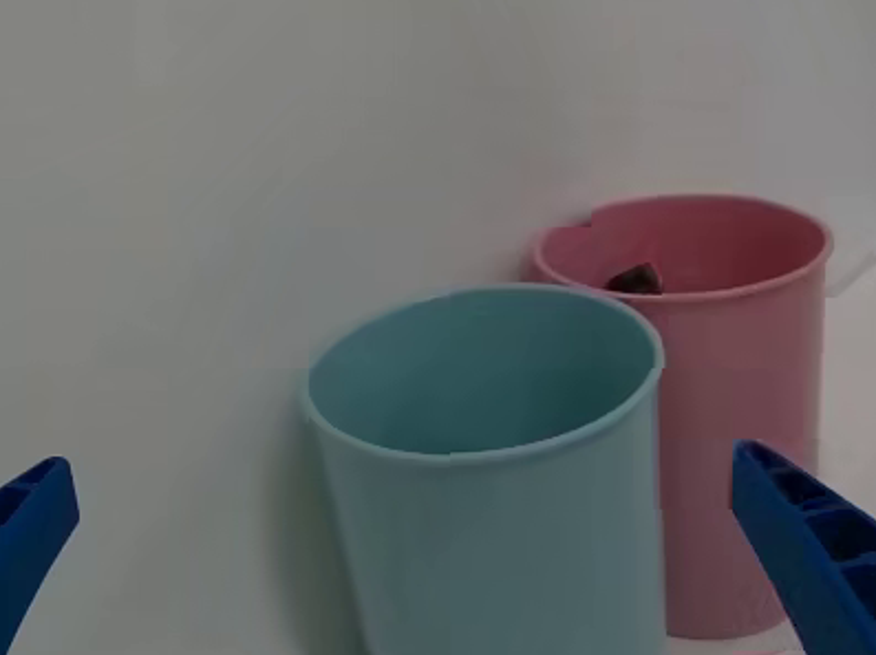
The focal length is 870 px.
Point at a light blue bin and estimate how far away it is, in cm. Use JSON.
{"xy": [497, 499], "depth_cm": 33.1}
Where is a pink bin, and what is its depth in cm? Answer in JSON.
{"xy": [740, 318], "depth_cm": 42.9}
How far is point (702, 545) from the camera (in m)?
0.475
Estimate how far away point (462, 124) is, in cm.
48.6
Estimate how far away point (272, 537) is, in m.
0.445
